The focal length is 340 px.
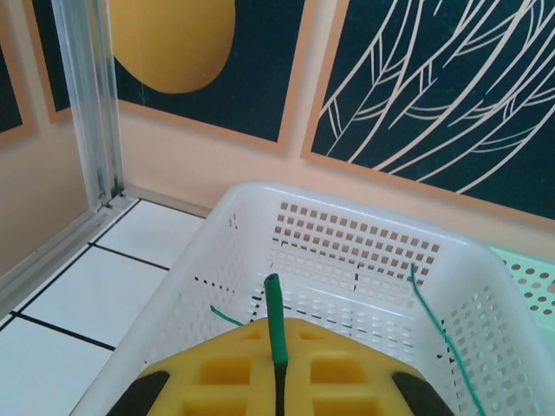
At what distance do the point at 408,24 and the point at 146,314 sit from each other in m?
0.330

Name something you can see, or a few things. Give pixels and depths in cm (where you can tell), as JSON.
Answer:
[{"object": "white perforated basket", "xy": [364, 235], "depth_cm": 35.1}, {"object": "thin green cable", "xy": [275, 299]}]

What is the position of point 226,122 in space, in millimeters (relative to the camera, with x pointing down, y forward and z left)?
(-106, 417, 60)

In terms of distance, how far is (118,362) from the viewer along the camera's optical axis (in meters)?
0.181

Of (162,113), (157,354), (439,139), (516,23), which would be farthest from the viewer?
(162,113)

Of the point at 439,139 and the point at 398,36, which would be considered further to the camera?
the point at 439,139

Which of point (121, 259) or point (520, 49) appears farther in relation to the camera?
point (121, 259)

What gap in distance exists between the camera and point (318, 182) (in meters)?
0.427

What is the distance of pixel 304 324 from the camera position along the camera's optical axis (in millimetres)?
85

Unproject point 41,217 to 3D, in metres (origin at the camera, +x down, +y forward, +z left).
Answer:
(0.009, 0.401, 0.277)

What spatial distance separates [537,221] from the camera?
1.258 ft

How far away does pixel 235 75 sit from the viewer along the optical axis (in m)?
0.384

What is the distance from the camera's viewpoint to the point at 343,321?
1.155ft

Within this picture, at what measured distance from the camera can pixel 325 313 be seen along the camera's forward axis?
1.169 ft

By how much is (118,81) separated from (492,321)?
47.1 centimetres

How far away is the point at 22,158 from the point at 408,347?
447mm

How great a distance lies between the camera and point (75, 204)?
45.6cm

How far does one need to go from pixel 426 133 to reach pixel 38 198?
44.2 cm
